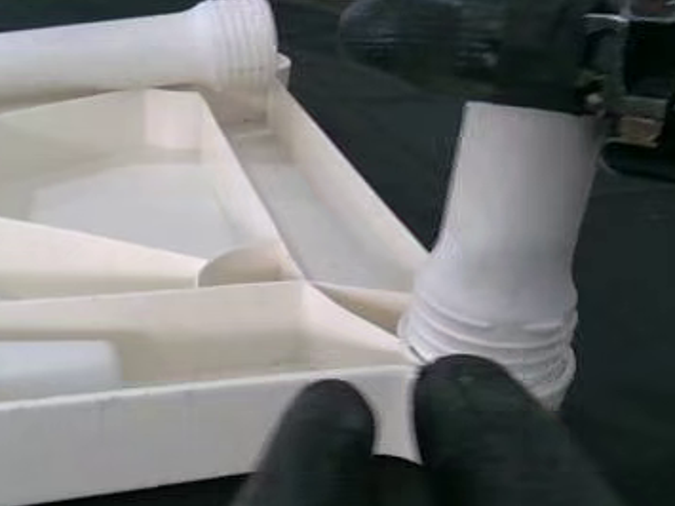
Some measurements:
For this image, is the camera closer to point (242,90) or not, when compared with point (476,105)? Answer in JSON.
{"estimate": false}
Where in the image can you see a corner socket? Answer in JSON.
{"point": [377, 307]}
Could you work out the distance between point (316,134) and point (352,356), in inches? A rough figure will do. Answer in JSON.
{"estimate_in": 7}
